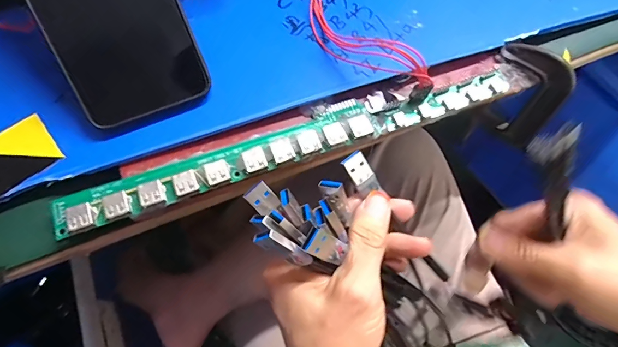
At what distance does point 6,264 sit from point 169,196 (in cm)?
10.0

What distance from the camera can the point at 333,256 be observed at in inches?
7.12

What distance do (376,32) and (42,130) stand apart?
0.233 m

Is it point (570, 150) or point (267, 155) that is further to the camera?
point (267, 155)

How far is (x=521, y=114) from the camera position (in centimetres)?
29.8

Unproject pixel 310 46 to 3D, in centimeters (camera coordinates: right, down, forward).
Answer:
(0.1, -9.1, 26.5)

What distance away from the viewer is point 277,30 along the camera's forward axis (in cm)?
27.0

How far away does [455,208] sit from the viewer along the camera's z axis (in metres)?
0.402

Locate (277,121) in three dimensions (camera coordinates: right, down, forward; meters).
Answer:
(-0.022, -0.035, 0.250)

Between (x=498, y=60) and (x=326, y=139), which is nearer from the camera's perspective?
(x=326, y=139)

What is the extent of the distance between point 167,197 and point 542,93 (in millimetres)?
273

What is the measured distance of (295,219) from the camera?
0.180m

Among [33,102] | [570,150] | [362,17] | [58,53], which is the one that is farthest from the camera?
[362,17]

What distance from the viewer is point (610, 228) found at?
20.9cm

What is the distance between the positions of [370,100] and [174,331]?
1.313ft

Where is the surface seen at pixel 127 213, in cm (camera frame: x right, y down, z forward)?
(-10.4, 2.3, 21.2)

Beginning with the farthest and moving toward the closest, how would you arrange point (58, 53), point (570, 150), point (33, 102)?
point (33, 102) > point (58, 53) > point (570, 150)

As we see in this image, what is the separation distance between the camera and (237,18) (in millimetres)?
271

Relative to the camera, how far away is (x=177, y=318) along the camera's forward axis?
0.483 meters

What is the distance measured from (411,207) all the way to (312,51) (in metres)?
0.131

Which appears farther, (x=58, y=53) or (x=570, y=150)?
(x=58, y=53)

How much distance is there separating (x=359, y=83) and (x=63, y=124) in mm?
193

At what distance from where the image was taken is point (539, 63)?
0.872ft
